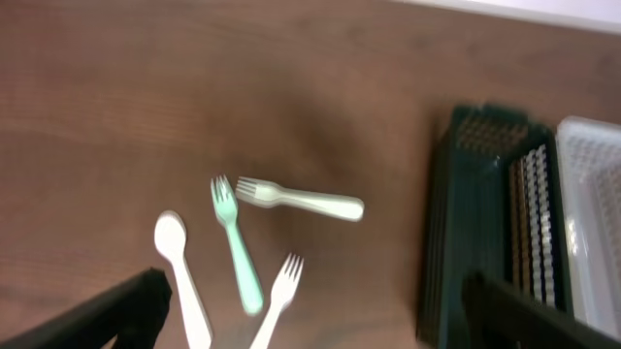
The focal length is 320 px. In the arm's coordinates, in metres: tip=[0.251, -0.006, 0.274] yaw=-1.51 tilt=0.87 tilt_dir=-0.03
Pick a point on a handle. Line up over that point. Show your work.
Handle: at (248, 285)
Going straight down, the gripper lands at: (285, 303)
Offset right in the picture ≈ -0.042 m
Offset up in the picture ≈ 0.019 m
Picture right, in the arm's axes = (cos(yaw), sin(yaw)) = (cos(-1.51), sin(-1.51)) = (0.061, -0.998)
Picture up, in the arm's axes = (-sin(yaw), cos(yaw)) = (0.998, 0.061)
Move = offset right × picture right + offset up × picture up = -0.042 × (0.061, -0.998) + 0.019 × (0.998, 0.061) = (0.016, 0.043) m
Goal = tip + move = (0.251, -0.006) + (0.016, 0.043) = (0.267, 0.037) m
Distance to move = √(0.016² + 0.043²) = 0.046 m
Lined up before moving (within 0.02 m)? 0.046 ≥ 0.02, so no
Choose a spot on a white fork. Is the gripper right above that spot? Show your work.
White fork: at (287, 279)
Going straight down, the gripper lands at: (285, 303)
Offset right in the picture ≈ 0.002 m
Offset up in the picture ≈ 0.026 m
Picture right, in the arm's axes = (cos(yaw), sin(yaw)) = (cos(-1.51), sin(-1.51)) = (0.061, -0.998)
Picture up, in the arm's axes = (-sin(yaw), cos(yaw)) = (0.998, 0.061)
Move = offset right × picture right + offset up × picture up = 0.002 × (0.061, -0.998) + 0.026 × (0.998, 0.061) = (0.026, 0.000) m
Goal = tip + move = (0.251, -0.006) + (0.026, 0.000) = (0.277, -0.006) m
Distance to move = √(0.026² + 0.000²) = 0.026 m
Lined up (within 0.02 m)? 0.026 ≥ 0.02, so no
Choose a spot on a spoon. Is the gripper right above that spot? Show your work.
Spoon: at (169, 227)
Going straight down, the gripper lands at: (285, 303)
Offset right in the picture ≈ -0.140 m
Offset up in the picture ≈ 0.083 m
Picture right, in the arm's axes = (cos(yaw), sin(yaw)) = (cos(-1.51), sin(-1.51)) = (0.061, -0.998)
Picture up, in the arm's axes = (-sin(yaw), cos(yaw)) = (0.998, 0.061)
Move = offset right × picture right + offset up × picture up = -0.140 × (0.061, -0.998) + 0.083 × (0.998, 0.061) = (0.074, 0.145) m
Goal = tip + move = (0.251, -0.006) + (0.074, 0.145) = (0.325, 0.139) m
Distance to move = √(0.074² + 0.145²) = 0.163 m
Lined up (within 0.02 m)? 0.163 ≥ 0.02, so no
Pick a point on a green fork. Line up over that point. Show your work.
Green fork: at (225, 202)
Going straight down, the gripper lands at: (285, 303)
Offset right in the picture ≈ -0.078 m
Offset up in the picture ≈ 0.116 m
Picture right, in the arm's axes = (cos(yaw), sin(yaw)) = (cos(-1.51), sin(-1.51)) = (0.061, -0.998)
Picture up, in the arm's axes = (-sin(yaw), cos(yaw)) = (0.998, 0.061)
Move = offset right × picture right + offset up × picture up = -0.078 × (0.061, -0.998) + 0.116 × (0.998, 0.061) = (0.111, 0.085) m
Goal = tip + move = (0.251, -0.006) + (0.111, 0.085) = (0.362, 0.079) m
Distance to move = √(0.111² + 0.085²) = 0.140 m
Lined up before moving (within 0.02 m)? 0.140 ≥ 0.02, so no
